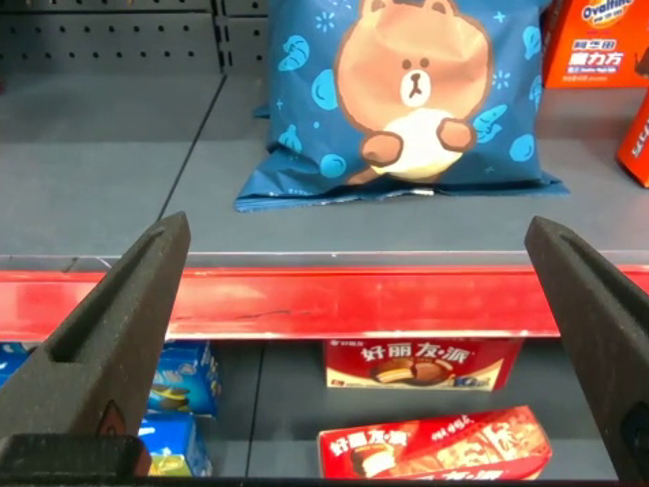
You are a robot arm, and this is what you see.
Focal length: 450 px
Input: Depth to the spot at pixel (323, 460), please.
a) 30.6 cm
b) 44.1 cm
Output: b) 44.1 cm
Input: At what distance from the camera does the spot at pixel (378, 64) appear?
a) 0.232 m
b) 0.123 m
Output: a) 0.232 m
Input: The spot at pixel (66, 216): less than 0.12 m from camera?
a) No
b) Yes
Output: a) No
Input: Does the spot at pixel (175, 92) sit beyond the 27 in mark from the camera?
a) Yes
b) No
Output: b) No
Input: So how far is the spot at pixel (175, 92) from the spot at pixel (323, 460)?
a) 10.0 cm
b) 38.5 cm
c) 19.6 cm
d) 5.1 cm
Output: b) 38.5 cm
